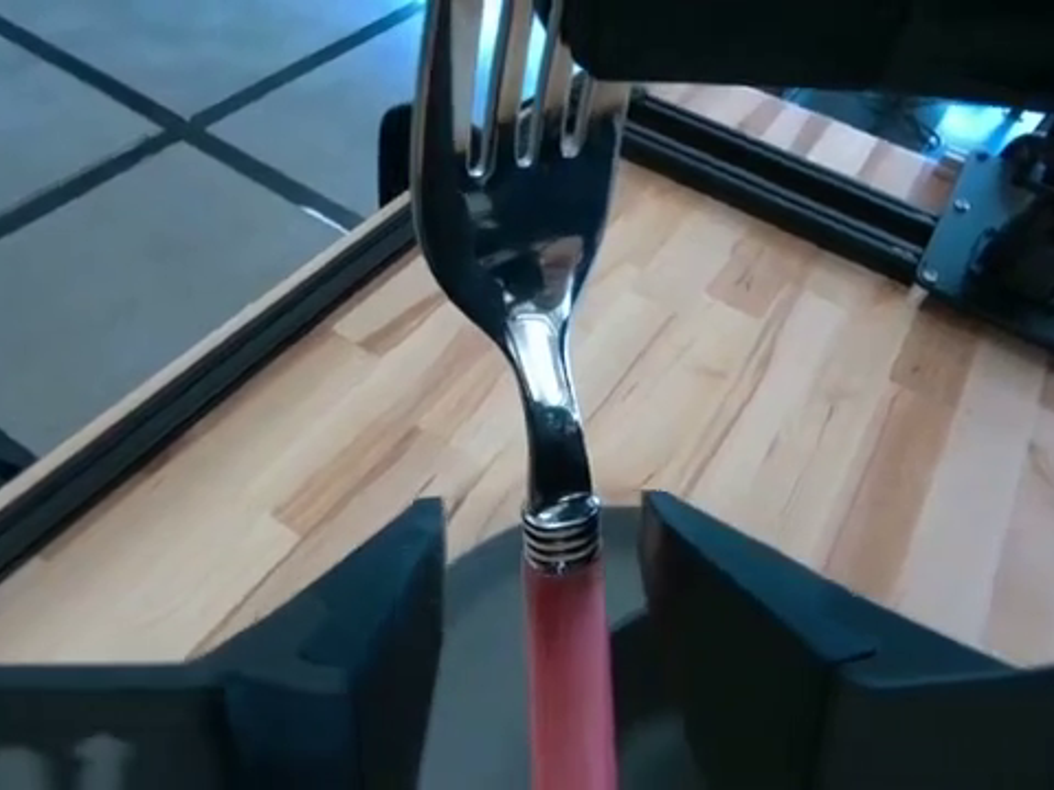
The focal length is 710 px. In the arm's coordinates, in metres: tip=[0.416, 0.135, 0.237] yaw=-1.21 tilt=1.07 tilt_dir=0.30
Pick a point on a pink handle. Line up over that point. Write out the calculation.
Pink handle: at (569, 646)
Spot straight below the gripper: (534, 538)
Gap right in the picture ≈ 0.007 m
Gap up in the picture ≈ -0.011 m
Picture right, in the arm's axes = (cos(yaw), sin(yaw)) = (cos(-1.21), sin(-1.21)) = (0.353, -0.936)
Picture up, in the arm's axes = (-sin(yaw), cos(yaw)) = (0.936, 0.353)
Move = gap right · picture right + gap up · picture up = 0.007 · (0.353, -0.936) + (-0.011) · (0.936, 0.353) = (-0.008, -0.010) m
Goal = tip + move = (0.416, 0.135) + (-0.008, -0.010) = (0.408, 0.125) m
Length of the move = √((-0.008)² + (-0.010)²) = 0.013 m
Lined up before the move (within 0.02 m)? 0.013 < 0.02, so yes
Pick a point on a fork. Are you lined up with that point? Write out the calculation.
Fork: at (512, 178)
Spot straight below the gripper: (534, 538)
Gap right in the picture ≈ -0.007 m
Gap up in the picture ≈ 0.044 m
Picture right, in the arm's axes = (cos(yaw), sin(yaw)) = (cos(-1.21), sin(-1.21)) = (0.353, -0.936)
Picture up, in the arm's axes = (-sin(yaw), cos(yaw)) = (0.936, 0.353)
Move = gap right · picture right + gap up · picture up = -0.007 · (0.353, -0.936) + 0.044 · (0.936, 0.353) = (0.039, 0.022) m
Goal = tip + move = (0.416, 0.135) + (0.039, 0.022) = (0.455, 0.157) m
Length of the move = √(0.039² + 0.022²) = 0.045 m
Lined up (within 0.02 m)? 0.045 ≥ 0.02, so no
